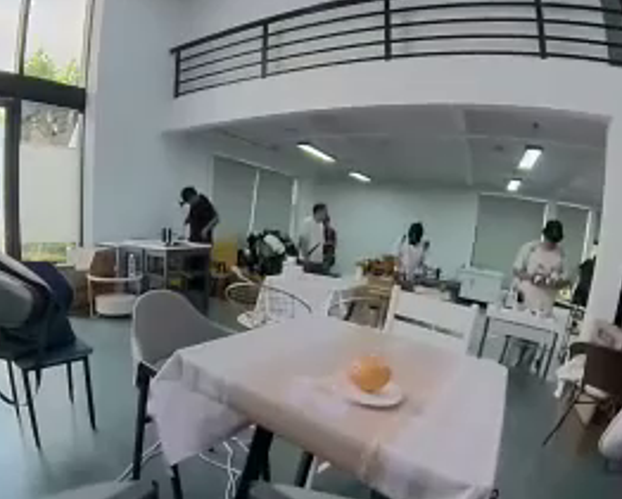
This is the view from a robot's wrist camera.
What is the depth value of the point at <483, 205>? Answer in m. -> 6.79
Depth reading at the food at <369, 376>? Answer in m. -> 0.73
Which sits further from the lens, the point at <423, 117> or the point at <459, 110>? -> point at <423, 117>
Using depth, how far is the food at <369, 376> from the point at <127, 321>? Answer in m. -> 3.23
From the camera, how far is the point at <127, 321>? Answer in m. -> 3.24
